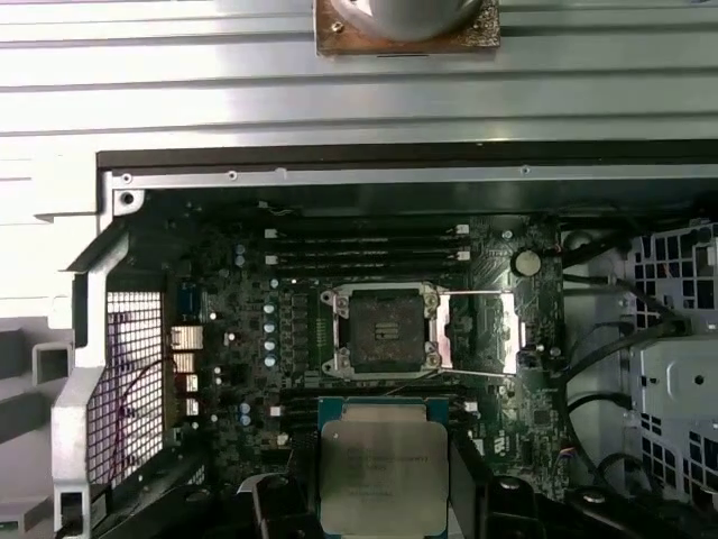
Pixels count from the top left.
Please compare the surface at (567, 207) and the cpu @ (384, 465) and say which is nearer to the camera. cpu @ (384, 465)
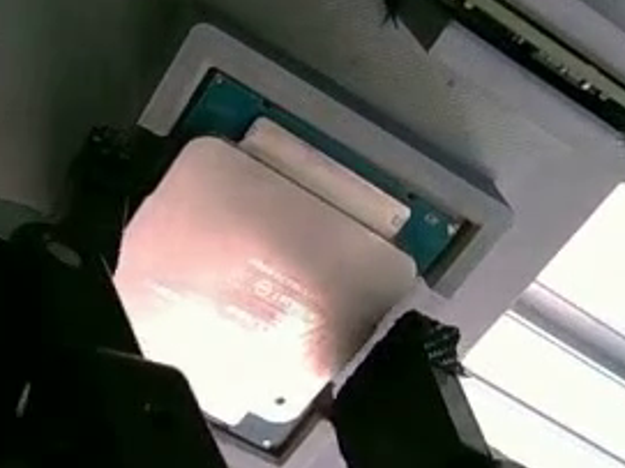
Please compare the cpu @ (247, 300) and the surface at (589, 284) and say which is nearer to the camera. cpu @ (247, 300)
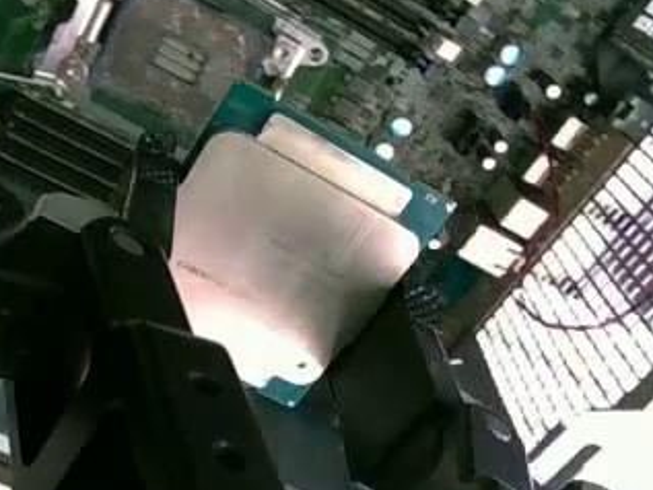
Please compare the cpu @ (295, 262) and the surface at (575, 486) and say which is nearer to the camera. surface at (575, 486)
